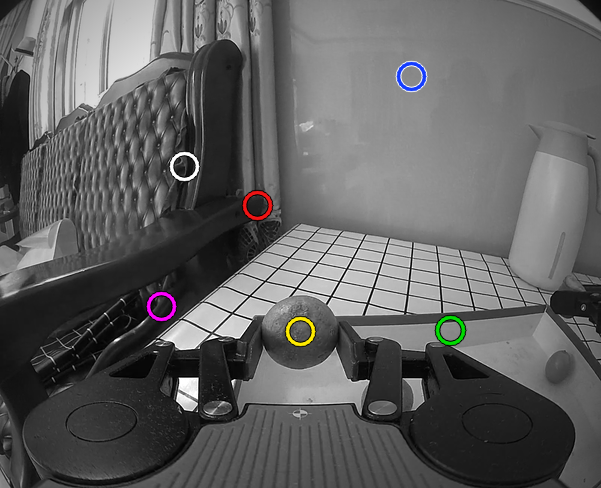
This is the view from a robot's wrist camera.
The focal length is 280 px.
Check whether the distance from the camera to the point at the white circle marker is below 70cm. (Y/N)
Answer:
Y.
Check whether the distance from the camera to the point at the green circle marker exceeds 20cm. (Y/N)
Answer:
Y.
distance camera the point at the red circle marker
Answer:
Approx. 55.1cm.
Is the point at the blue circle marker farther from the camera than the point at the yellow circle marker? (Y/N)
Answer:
Y.
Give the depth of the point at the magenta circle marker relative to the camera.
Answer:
Approx. 44.6cm.
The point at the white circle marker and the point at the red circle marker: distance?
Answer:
Approx. 16.8cm.
